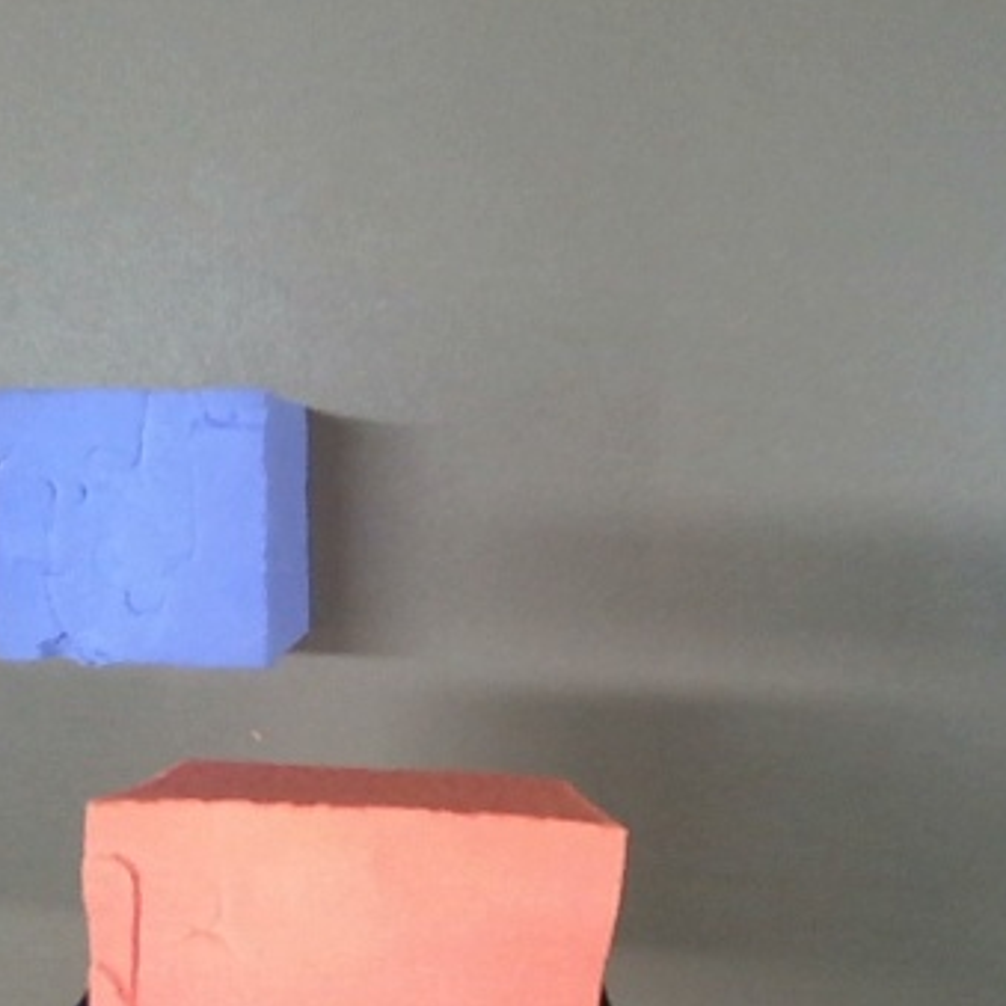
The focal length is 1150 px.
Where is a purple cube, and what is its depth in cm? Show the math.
Pixel: (143, 526)
Opposite edges: (145, 390), (145, 666)
Size in the image = 666 - 390 = 276 px
Physical size ~ 5.9 cm
Distance from the camera = focal length * physical size / size in the image = 1150 * 5.9 / 276 = 24.6 cm
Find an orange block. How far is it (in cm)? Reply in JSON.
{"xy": [351, 936], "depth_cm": 13.1}
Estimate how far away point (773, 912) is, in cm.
30.7
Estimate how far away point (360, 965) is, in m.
0.132
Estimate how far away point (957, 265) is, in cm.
28.2
